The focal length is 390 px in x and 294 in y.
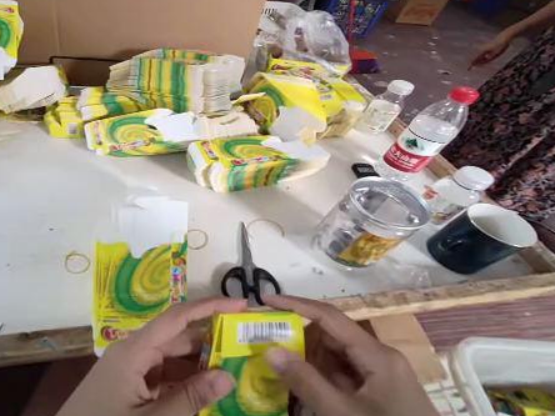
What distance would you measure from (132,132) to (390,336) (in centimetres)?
45.0

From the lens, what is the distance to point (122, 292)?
36.4 centimetres

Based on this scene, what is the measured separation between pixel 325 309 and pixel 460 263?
363mm

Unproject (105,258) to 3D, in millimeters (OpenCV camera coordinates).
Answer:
(-163, 62, 374)

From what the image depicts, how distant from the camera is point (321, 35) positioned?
863mm

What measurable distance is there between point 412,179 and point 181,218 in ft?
1.432

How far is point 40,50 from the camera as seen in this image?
0.565 meters

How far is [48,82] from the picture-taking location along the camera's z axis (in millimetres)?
505

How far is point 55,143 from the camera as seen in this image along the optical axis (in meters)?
0.542

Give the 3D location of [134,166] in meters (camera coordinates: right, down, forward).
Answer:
(-0.215, -0.081, 0.563)

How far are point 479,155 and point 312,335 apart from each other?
1.069 metres

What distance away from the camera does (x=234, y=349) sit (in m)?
0.279

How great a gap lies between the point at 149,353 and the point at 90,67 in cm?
64.1

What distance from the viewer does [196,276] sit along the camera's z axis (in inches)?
19.13

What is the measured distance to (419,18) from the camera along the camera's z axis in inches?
136.58

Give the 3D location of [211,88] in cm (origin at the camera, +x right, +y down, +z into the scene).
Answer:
(-8.9, -21.8, 50.3)

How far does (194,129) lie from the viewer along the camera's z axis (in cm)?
51.4
